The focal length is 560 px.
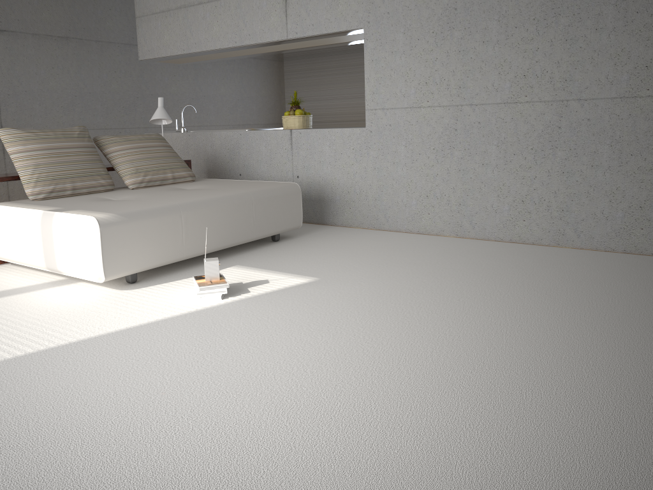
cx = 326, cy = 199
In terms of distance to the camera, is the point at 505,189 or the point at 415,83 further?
the point at 415,83

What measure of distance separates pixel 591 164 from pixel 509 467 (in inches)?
129

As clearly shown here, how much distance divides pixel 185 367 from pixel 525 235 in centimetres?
326

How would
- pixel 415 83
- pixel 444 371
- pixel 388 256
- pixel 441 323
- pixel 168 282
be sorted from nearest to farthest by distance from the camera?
pixel 444 371, pixel 441 323, pixel 168 282, pixel 388 256, pixel 415 83

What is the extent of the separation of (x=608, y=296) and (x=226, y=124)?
25.3 feet

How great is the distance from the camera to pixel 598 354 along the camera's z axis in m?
2.53

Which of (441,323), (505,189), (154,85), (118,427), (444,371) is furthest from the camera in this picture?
(154,85)

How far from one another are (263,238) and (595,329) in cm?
320

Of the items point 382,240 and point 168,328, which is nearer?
point 168,328

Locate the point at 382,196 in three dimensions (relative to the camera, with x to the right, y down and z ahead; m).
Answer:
(0.55, -0.04, 5.54)

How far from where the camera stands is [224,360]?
8.50 ft

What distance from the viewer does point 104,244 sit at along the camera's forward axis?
144 inches

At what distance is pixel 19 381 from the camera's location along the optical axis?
8.02 feet

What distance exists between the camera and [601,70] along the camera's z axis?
14.1 ft

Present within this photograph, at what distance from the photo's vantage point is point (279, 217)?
508cm

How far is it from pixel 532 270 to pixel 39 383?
309 cm

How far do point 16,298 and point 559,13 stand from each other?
14.6 feet

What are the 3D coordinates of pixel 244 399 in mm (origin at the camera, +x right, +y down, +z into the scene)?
(-323, 786, 2224)

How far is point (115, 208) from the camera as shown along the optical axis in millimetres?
3994

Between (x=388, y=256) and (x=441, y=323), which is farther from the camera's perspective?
(x=388, y=256)

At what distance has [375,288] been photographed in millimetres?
3651

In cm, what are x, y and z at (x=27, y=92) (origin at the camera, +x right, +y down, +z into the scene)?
(-378, -135, 712)

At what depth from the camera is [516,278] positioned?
3765 mm
